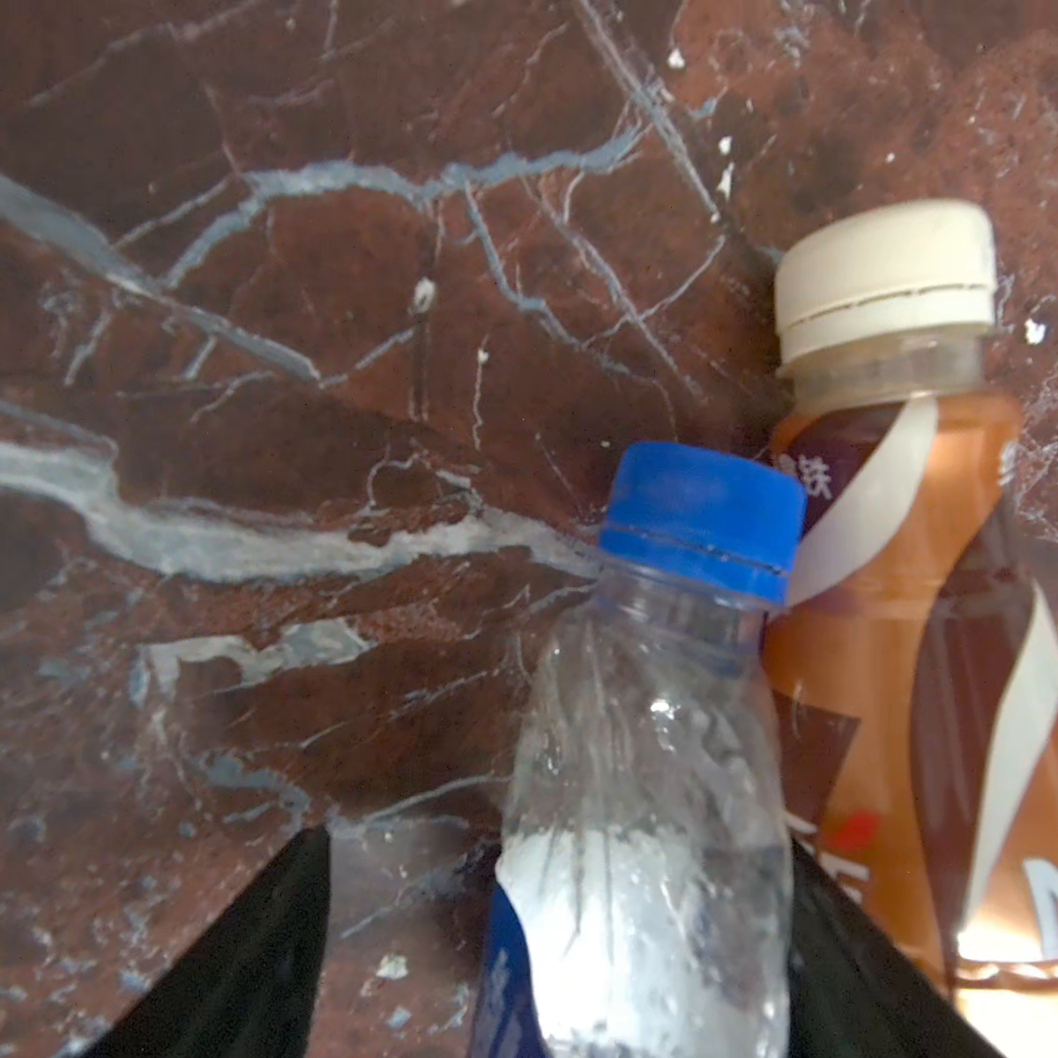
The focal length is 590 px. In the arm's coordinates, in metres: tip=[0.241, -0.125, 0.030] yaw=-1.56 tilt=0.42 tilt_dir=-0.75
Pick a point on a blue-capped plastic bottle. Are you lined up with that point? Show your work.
Blue-capped plastic bottle: pixel (641, 901)
Spot straight below the gripper: (536, 870)
Error right in the image ≈ 0.007 m
Error up in the image ≈ 0.010 m (measured in the arm's xy plane; from this camera angle, the point appears below the landing spot)
Image right, in the arm's axes = (cos(yaw), sin(yaw)) = (cos(-1.56), sin(-1.56)) = (0.011, -1.000)
Image up, in the arm's axes = (-sin(yaw), cos(yaw)) = (1.000, 0.011)
Move = error right × image right + error up × image up = 0.007 × (0.011, -1.000) + 0.010 × (1.000, 0.011) = (0.010, -0.007) m
Goal = tip + move = (0.241, -0.125) + (0.010, -0.007) = (0.251, -0.132) m
Length of the move = √(0.010² + (-0.007)²) = 0.012 m
Lined up (within 0.02 m)? 0.012 < 0.02, so yes
